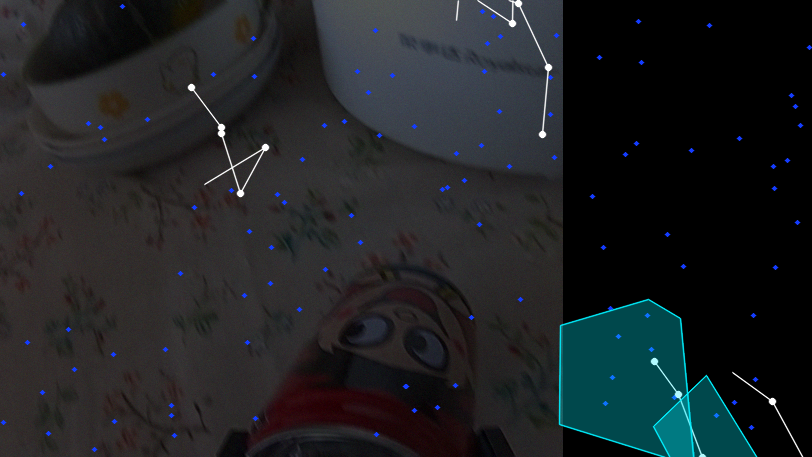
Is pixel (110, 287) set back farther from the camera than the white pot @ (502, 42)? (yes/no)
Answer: Yes.
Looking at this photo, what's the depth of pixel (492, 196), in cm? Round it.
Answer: 21 cm.
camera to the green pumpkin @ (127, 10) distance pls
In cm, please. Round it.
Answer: 23 cm.
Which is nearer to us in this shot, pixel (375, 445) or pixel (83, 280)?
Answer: Pixel (375, 445).
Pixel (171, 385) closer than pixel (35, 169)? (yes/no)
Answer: Yes.
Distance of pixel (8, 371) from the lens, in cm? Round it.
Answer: 20 cm.
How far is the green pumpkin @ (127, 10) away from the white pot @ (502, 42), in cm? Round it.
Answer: 20 cm.
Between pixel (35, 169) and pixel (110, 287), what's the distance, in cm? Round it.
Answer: 17 cm.
